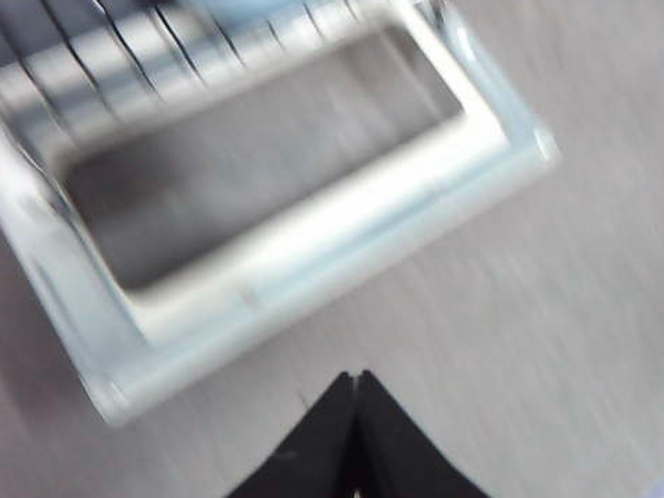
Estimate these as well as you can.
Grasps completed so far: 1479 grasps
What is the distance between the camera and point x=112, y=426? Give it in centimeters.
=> 33.8 centimetres
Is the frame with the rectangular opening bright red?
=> No, it is whitish and pale blue.
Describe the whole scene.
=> A blurry view looks down on a plain greyish surface. A pale, shiny object with a rectangular opening and a row of thin dark lines sits at the upper left, tilted at an angle. A dark pointed shape, likely part of the gripper, pokes in from the bottom.
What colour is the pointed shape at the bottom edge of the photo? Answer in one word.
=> Black
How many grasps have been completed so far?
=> 1479 grasps
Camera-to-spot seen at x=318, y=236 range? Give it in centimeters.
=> 34.7 centimetres
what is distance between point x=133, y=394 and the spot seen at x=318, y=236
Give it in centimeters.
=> 12.2 centimetres
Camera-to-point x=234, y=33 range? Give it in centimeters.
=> 38.8 centimetres
